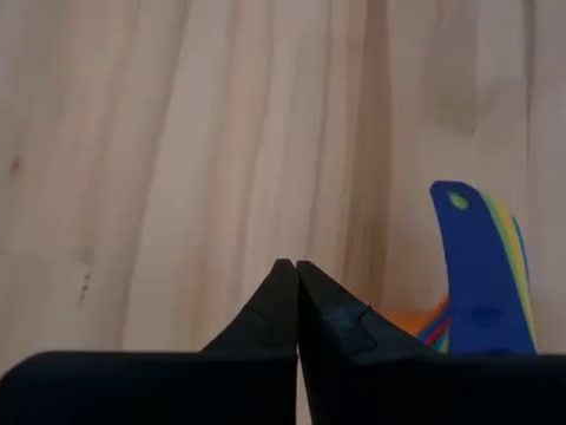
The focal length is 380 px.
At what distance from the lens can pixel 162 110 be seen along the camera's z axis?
21.0cm

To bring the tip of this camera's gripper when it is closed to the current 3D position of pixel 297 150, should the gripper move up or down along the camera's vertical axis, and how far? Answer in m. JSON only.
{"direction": "up", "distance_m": 0.057}

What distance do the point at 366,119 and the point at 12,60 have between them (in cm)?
20.3

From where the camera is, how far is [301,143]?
23.2 cm

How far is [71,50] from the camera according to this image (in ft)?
0.657

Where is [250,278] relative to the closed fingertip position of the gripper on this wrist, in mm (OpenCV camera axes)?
(-23, 16, 100)

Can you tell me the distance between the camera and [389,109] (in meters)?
0.256

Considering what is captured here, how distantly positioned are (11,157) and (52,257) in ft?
0.178

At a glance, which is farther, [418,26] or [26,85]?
[418,26]

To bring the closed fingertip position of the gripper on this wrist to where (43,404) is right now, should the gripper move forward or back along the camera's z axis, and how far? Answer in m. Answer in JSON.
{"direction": "back", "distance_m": 0.075}

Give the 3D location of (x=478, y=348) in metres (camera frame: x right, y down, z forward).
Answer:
(0.082, 0.057, 0.162)

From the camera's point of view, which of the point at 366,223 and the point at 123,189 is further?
the point at 366,223

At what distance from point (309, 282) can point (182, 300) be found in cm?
12.7

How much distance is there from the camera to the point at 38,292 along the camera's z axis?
0.178m

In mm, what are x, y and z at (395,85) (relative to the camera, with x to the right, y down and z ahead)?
(76, -85, 261)

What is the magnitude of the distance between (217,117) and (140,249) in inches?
3.37

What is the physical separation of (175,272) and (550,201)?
271mm

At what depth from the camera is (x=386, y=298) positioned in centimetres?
23.3

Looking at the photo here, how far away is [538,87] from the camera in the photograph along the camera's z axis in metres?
0.303

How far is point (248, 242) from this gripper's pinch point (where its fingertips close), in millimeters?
106

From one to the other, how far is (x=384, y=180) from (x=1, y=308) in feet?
0.724

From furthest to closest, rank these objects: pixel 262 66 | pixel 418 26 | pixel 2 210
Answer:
pixel 418 26
pixel 262 66
pixel 2 210

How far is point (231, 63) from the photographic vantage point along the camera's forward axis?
8.93 inches

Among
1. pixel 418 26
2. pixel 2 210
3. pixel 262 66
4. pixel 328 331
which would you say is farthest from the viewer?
pixel 418 26

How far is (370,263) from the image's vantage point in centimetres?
23.4

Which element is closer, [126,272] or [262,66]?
[126,272]

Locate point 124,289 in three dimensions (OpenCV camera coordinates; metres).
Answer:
(-0.081, 0.039, 0.189)
